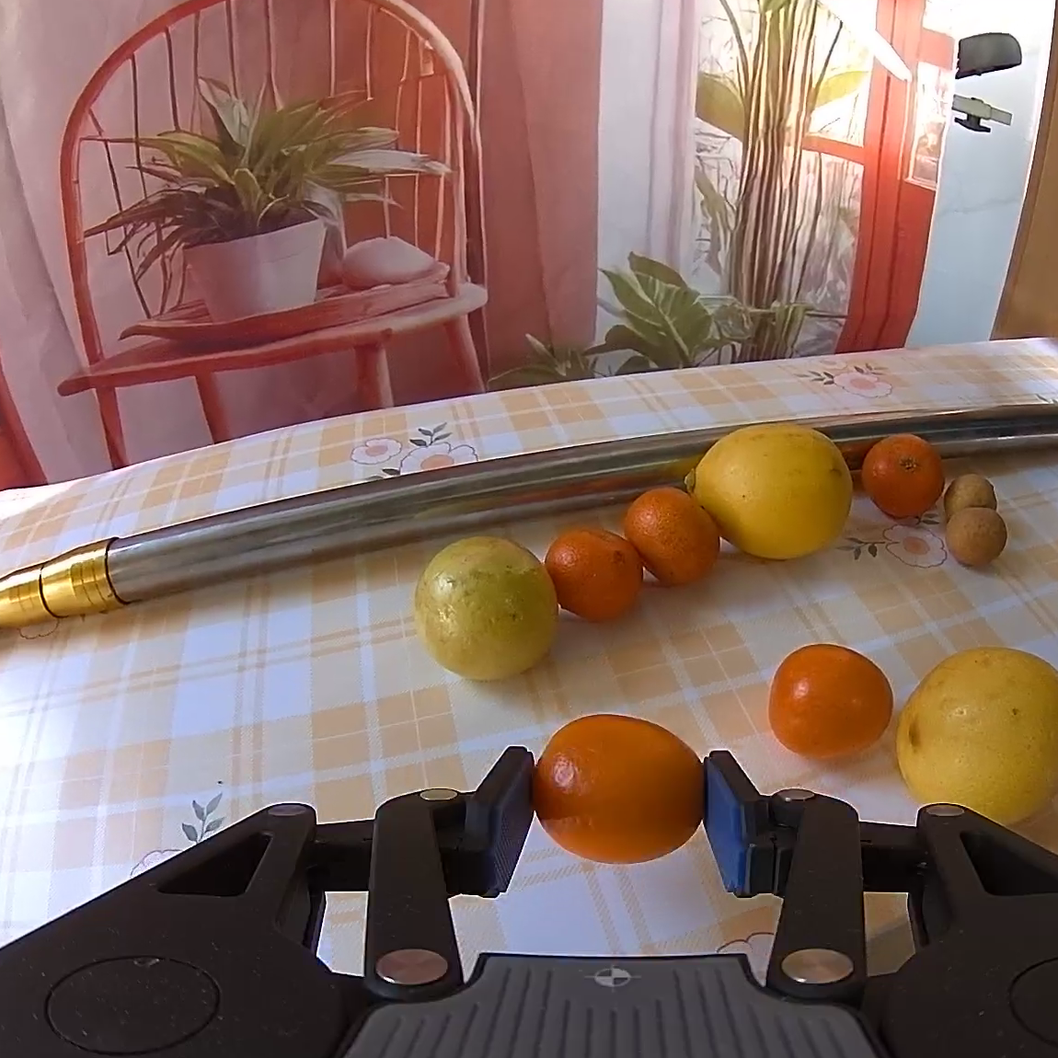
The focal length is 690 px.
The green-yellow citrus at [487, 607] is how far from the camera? The z-distance from the camera to the green-yellow citrus at [487, 607] is 21.1 cm.
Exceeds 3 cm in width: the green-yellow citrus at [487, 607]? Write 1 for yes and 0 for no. 1
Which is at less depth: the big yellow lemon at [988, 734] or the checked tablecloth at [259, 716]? For the big yellow lemon at [988, 734] versus the checked tablecloth at [259, 716], closer to the camera is the big yellow lemon.
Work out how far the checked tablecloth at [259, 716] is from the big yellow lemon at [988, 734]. Measured point to point, the checked tablecloth at [259, 716] and the big yellow lemon at [988, 734] are 23.0 cm apart.
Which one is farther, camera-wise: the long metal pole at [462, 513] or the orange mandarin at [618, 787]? In terms of distance to the camera, between the long metal pole at [462, 513] and the orange mandarin at [618, 787] the larger belongs to the long metal pole.
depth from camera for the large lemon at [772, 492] The large lemon at [772, 492] sits 24.7 cm from the camera.
